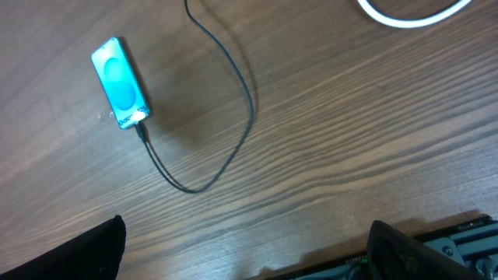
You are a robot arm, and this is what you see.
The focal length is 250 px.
1. So how long's the phone near (123, 90)? Measure in centimeters. Just the number.
15.0
2. Tell me how far into the scene the phone near (123, 90) sits, measured from the camera. Measure in centimeters. Just the number.
42.2
